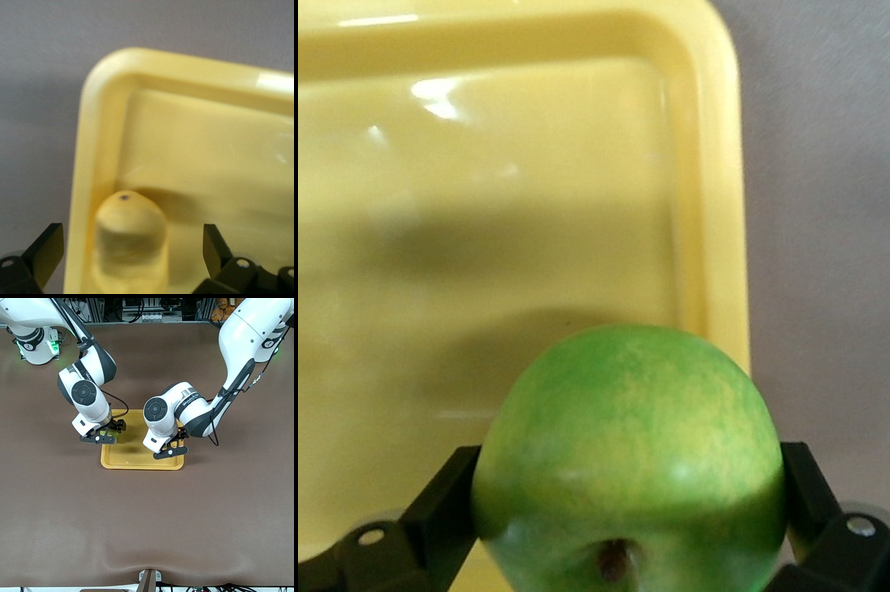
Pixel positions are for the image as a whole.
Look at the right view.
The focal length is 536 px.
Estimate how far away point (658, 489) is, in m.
0.11
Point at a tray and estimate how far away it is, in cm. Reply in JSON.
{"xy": [714, 137], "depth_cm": 16.8}
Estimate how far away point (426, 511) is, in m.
0.12
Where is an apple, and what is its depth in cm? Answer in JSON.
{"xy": [631, 461], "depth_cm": 11.2}
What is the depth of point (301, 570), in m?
0.10
